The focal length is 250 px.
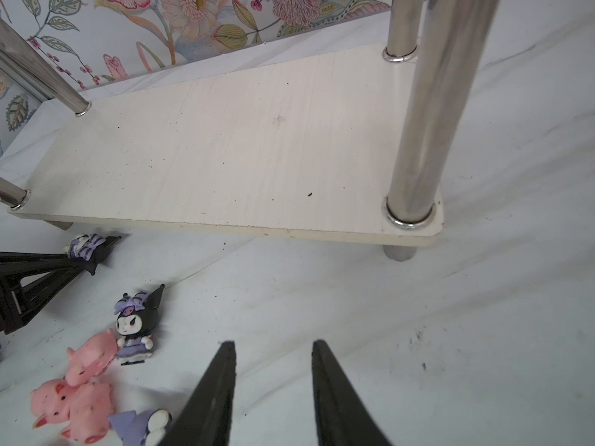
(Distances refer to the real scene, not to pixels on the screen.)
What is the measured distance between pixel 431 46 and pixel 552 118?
25.3 centimetres

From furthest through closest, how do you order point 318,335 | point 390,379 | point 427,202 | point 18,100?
point 18,100
point 318,335
point 390,379
point 427,202

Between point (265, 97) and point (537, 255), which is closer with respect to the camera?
point (537, 255)

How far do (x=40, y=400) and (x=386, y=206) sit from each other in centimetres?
34.8

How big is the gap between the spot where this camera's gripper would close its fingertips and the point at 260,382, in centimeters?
14.0

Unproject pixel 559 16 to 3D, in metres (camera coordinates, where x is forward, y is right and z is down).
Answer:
(0.299, 0.287, -0.214)

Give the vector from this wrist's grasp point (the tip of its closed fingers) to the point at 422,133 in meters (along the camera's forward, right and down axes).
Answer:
(0.015, 0.064, -0.082)

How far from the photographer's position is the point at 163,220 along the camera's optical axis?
22.2cm

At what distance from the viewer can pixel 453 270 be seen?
216mm

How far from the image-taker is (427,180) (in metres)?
0.14

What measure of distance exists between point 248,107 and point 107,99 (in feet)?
0.89

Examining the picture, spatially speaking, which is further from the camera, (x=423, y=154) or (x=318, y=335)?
(x=318, y=335)

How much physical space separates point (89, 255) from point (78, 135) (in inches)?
6.90

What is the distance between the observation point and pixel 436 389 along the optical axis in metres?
0.19

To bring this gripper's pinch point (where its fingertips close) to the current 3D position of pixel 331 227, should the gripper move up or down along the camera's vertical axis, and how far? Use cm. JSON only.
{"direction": "up", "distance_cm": 4.3}

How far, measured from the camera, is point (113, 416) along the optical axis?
197mm

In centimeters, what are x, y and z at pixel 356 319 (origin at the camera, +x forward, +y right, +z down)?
(21.6, 4.7, 7.4)

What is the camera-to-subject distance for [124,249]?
0.30 meters

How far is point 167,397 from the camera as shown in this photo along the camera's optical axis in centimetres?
22.1

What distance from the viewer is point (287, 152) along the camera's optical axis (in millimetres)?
221

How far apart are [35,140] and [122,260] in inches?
18.84

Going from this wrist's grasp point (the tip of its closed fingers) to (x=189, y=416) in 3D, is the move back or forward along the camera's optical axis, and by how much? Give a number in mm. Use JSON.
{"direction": "back", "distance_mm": 35}

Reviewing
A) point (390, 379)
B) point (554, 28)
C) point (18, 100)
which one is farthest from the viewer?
point (18, 100)

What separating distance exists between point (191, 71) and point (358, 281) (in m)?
0.47

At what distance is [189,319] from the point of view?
9.70 inches

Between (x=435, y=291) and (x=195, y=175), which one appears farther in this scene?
(x=195, y=175)

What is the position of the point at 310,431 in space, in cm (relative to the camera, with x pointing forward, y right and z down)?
(19.1, 0.8, 14.2)
